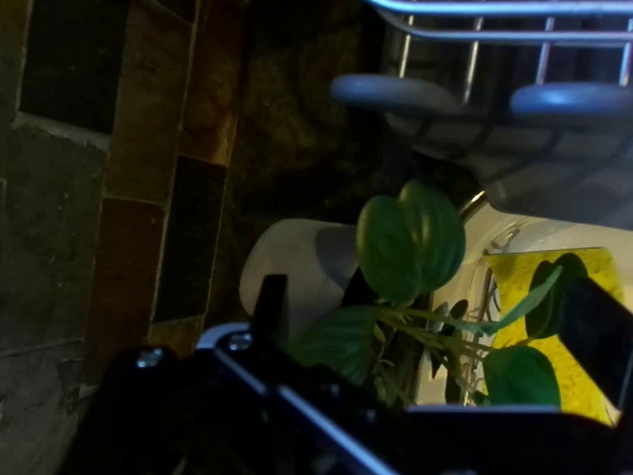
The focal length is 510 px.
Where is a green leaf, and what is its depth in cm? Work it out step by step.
Pixel: (518, 370)
Endpoints: (484, 375), (555, 375)
Span in pixels = 555 - 484 = 71 px
Actual span ≈ 2.9 cm
Distance from the camera = focal length · actual span / span in pixels = 510 · 2.9 / 71 = 20.8 cm
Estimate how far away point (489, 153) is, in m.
0.250
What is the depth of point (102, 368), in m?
0.264
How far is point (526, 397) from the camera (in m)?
0.203
